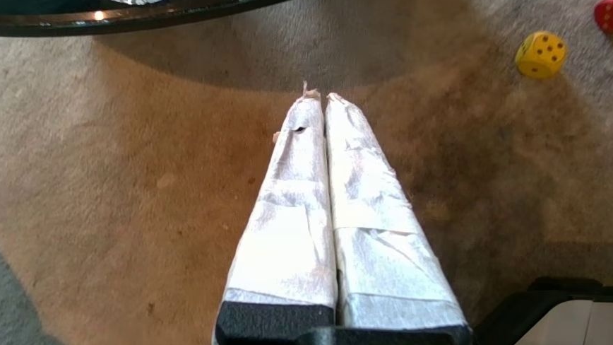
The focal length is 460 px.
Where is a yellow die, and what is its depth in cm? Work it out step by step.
Location: (541, 54)
Edges: (533, 78), (549, 31)
Apparent span = sqrt((549 - 533)^2 + (78 - 31)^2) = 50 px
Real span: about 6.9 cm
Distance from the camera = focal length * real span / apparent span = 460 * 6.9 / 50 = 63.5 cm
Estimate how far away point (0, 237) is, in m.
0.664
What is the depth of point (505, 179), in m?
0.672
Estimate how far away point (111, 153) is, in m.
0.690
